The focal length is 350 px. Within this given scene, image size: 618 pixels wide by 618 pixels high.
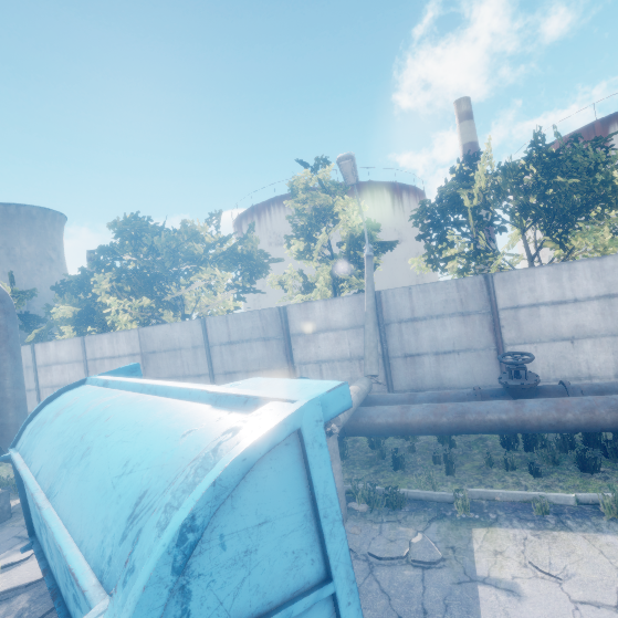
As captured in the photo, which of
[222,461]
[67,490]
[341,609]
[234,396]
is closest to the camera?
[222,461]

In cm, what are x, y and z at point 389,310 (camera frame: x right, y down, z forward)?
(226, 2, 976)

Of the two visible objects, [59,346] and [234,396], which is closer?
[234,396]

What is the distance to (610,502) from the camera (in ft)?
15.7

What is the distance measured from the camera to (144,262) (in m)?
15.0

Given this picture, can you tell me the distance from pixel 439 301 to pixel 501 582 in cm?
633

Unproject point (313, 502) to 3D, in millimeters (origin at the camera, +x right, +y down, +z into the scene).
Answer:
(32, 1158, 2147)

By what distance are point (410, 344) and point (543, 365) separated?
3.18 m

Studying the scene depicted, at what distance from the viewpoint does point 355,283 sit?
15.9m

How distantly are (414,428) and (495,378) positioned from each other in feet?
11.6

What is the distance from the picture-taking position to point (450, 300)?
361 inches

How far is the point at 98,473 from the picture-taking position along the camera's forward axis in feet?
9.43

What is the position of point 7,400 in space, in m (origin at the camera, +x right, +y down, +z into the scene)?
(-6.66, 2.02, 8.17)

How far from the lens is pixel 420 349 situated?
9.49 metres

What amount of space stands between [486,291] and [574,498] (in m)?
4.97

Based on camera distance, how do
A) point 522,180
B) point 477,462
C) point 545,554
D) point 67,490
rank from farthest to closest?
point 522,180, point 477,462, point 545,554, point 67,490

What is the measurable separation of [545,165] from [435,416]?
9.38 m

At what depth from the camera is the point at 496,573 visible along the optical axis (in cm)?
418

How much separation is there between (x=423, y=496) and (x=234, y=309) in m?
12.8

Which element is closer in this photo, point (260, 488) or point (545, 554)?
point (260, 488)

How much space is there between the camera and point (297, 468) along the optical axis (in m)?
2.10

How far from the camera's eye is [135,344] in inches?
519

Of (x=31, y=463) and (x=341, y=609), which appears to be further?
(x=31, y=463)
